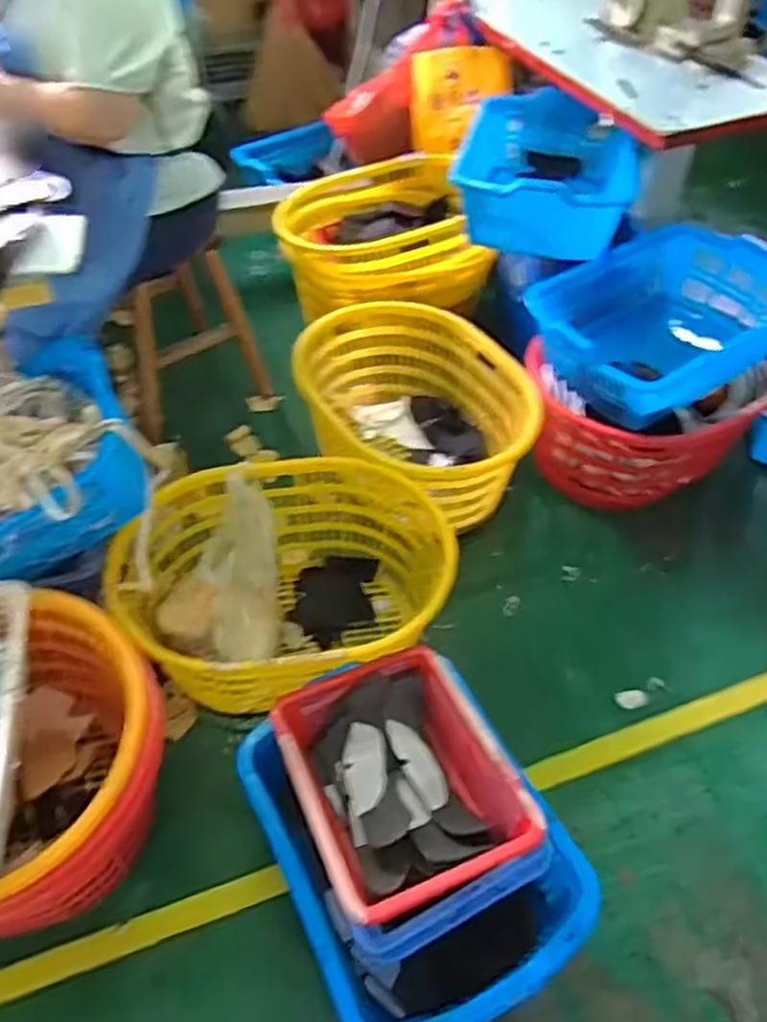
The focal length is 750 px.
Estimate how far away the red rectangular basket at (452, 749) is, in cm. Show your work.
Edges: (347, 670), (456, 889)
True size ≈ 38.0 cm
Size in pixels = √((456 − 347)² + (889 − 670)²) = 245 px
Distance from the camera = focal length × true size / size in pixels = 750 × 38.0 / 245 = 116.3 cm
